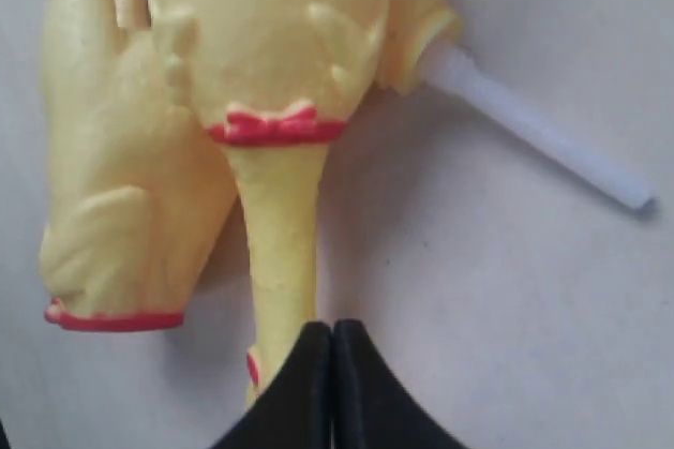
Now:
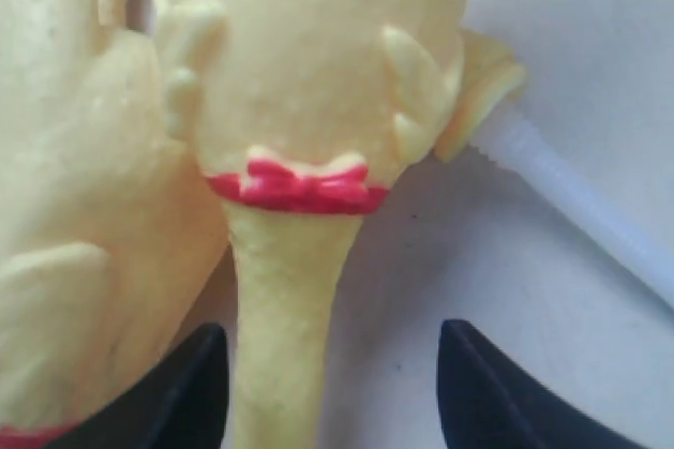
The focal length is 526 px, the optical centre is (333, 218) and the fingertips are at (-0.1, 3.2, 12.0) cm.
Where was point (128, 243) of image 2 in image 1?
[162, 184]
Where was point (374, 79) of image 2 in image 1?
[309, 44]
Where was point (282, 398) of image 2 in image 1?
[283, 281]
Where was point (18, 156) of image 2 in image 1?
[77, 130]
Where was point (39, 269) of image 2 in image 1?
[100, 207]
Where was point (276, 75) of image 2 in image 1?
[236, 51]
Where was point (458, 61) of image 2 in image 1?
[381, 18]
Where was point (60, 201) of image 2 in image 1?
[109, 158]
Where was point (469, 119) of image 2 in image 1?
[407, 59]
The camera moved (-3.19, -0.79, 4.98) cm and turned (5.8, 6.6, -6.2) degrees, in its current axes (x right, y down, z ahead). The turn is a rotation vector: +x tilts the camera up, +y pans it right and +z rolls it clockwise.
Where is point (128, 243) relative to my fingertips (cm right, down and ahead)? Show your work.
In image 1: (162, 184)
Lens distortion: small
Corrected for the turn = (162, 184) rotated by (-5.8, -6.6, 6.2) degrees = (95, 215)
Parallax in x = 95 − 128 = -33 px
Pixels from centre = 95 − 333 = -238 px
Depth = (focal length × move right − pixels from centre × move ahead) ÷ parallax = (526 × (-3.19) − (-238) × 4.98) ÷ (-33) = (-1677.94 − (-1185.24)) ÷ (-33) = -492.7 ÷ (-33) = 14.9 cm
Right of the camera = (x − centre x) × depth ÷ focal length = (128 − 333) × 14.9 ÷ 526 = -5.8 cm
Down from the camera = (y − centre y) × depth ÷ focal length = (243 − 218) × 14.9 ÷ 526 = 0.7 cm
From the fingertips = (right, down, depth) − fingertips = (-5.8, 0.7, 14.9) − (-0.1, 3.2, 12.0) = (-5.7, -2.5, 2.9) cm
Between the fingers? no
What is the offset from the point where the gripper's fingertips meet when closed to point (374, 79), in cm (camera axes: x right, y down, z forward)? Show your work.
In image 1: (309, 44)
Lens distortion: small
Corrected for the turn = (309, 44) rotated by (-5.8, -6.6, 6.2) degrees = (265, 95)
Parallax in x = 265 − 374 = -109 px
Pixels from centre = 265 − 333 = -68 px
Depth = (focal length × move right − pixels from centre × move ahead) ÷ parallax = (526 × (-3.19) − (-68) × 4.98) ÷ (-109) = (-1677.94 − (-338.64)) ÷ (-109) = -1339.3 ÷ (-109) = 12.3 cm
Right of the camera = (x − centre x) × depth ÷ focal length = (374 − 333) × 12.3 ÷ 526 = 1.0 cm
Down from the camera = (y − centre y) × depth ÷ focal length = (79 − 218) × 12.3 ÷ 526 = -3.3 cm
From the fingertips = (right, down, depth) − fingertips = (1.0, -3.3, 12.3) − (-0.1, 3.2, 12.0) = (1.1, -6.5, 0.3) cm
Between the fingers? no
